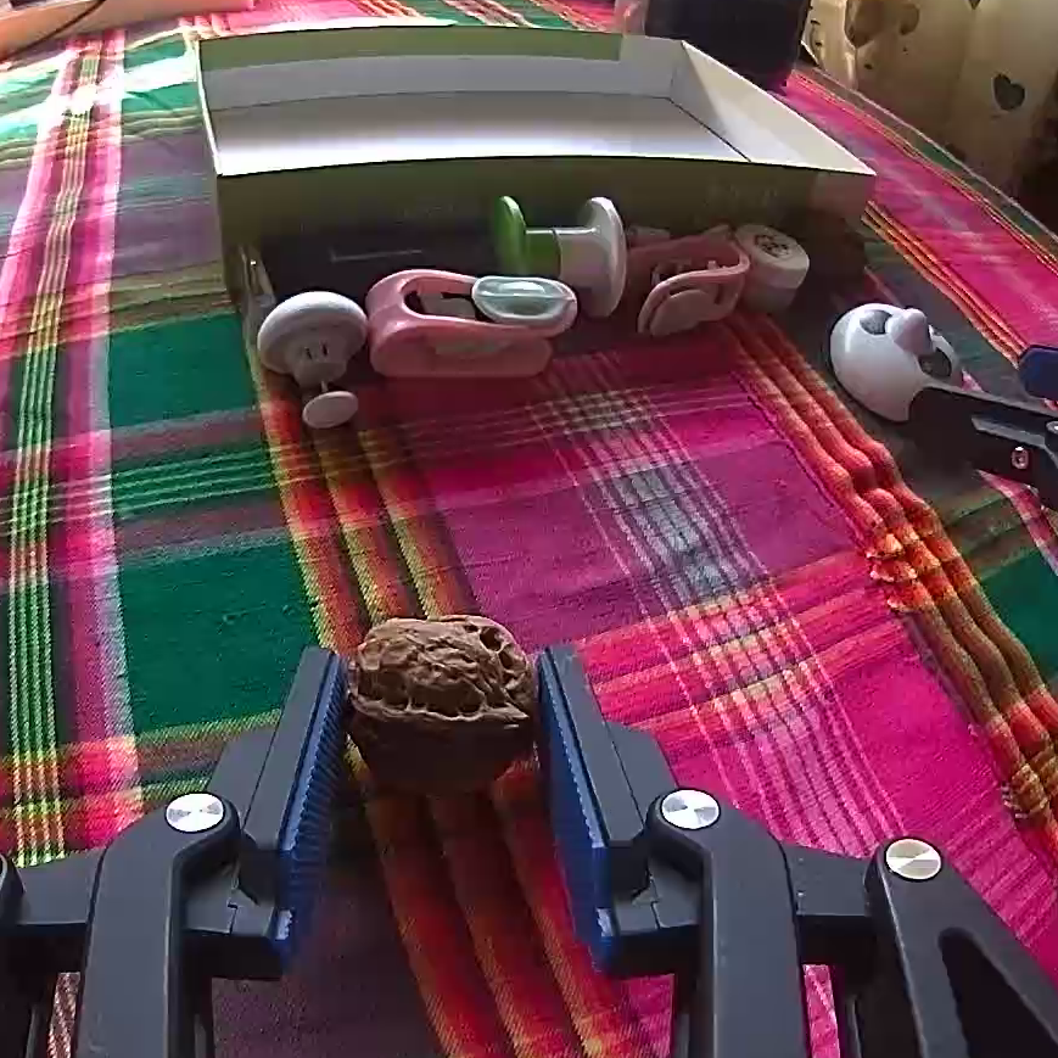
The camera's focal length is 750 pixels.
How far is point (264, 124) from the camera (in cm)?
27.7
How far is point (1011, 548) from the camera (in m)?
0.163
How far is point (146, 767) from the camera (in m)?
0.115
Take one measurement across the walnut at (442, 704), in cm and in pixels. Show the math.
Physical size ≈ 2.6 cm
Opposite edges: (442, 617), (442, 791)
Size in the image = 791 - 617 = 174 px
